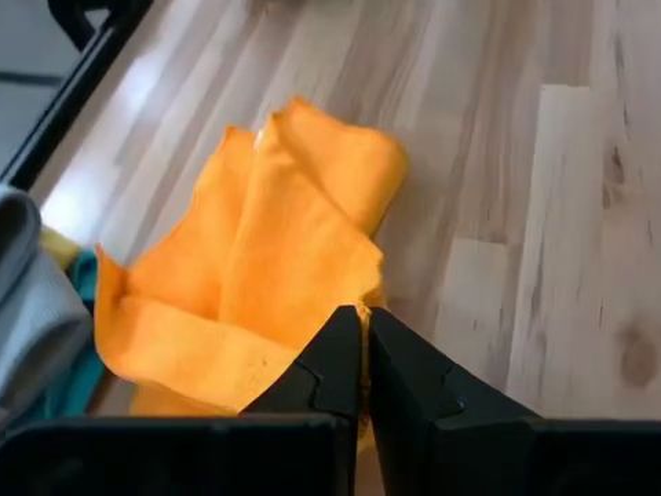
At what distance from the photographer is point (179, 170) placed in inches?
14.47

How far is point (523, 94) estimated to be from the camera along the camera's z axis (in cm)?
33.9

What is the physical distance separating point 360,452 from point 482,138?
230 millimetres

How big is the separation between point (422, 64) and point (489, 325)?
0.750 ft

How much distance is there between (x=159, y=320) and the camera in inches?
10.56

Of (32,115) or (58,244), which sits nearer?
(58,244)

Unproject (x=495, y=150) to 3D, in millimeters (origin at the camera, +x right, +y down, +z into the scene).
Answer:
(118, -70, 321)

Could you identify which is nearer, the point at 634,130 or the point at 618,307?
the point at 618,307

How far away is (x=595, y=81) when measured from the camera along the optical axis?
333 mm

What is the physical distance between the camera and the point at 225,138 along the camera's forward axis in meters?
0.36

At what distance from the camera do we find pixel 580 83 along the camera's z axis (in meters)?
0.34

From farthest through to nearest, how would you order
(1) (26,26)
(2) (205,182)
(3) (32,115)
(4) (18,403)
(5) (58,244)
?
(1) (26,26)
(3) (32,115)
(2) (205,182)
(5) (58,244)
(4) (18,403)

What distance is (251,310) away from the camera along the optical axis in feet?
0.90

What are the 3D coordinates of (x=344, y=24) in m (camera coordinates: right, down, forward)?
(0.013, -0.208, 0.416)

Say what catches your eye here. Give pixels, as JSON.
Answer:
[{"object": "orange towel", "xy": [350, 298]}]

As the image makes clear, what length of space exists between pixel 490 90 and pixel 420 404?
0.34 m

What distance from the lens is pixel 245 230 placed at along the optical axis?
29.6cm

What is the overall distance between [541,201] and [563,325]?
3.35 inches
